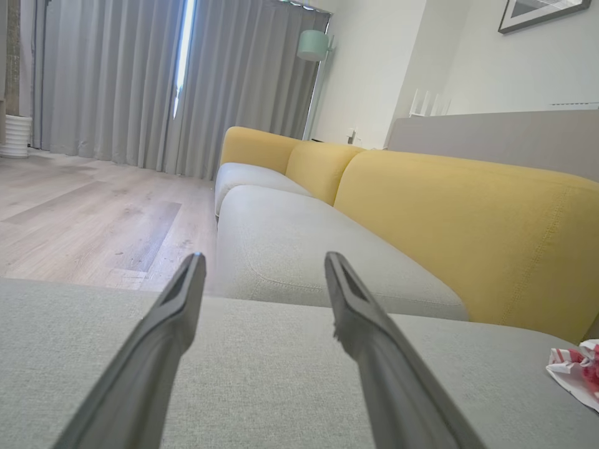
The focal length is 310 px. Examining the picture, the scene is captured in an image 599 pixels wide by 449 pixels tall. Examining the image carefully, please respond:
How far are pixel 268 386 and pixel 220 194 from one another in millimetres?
1624

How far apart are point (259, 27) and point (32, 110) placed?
8.298ft

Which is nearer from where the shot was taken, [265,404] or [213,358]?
[265,404]

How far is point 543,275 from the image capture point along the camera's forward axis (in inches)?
28.29

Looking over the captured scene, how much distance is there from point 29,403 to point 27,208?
175.2 cm

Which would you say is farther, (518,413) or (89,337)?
(518,413)

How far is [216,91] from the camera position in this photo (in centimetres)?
330.5

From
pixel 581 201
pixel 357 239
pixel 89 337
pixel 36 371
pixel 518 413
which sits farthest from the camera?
pixel 357 239

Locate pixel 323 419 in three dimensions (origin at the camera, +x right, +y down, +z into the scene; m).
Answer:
(0.020, 0.163, 0.250)

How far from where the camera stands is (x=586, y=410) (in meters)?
0.37

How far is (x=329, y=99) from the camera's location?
3.01m

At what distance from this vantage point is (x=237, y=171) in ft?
6.72

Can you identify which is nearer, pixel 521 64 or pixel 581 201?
pixel 581 201

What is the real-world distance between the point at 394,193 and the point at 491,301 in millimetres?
559

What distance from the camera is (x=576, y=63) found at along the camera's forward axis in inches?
49.63

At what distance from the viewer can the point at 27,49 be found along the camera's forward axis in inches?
104.07

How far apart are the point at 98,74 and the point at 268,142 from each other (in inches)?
77.73

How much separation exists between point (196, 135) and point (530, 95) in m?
2.94

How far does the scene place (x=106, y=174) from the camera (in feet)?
8.40

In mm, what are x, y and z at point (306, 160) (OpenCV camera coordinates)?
(44, -472, 2310)

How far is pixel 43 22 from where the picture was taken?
8.810 ft

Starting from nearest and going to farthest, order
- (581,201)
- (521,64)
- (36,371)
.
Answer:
(36,371), (581,201), (521,64)

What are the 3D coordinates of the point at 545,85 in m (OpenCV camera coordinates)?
(1.014, -0.575, 1.367)
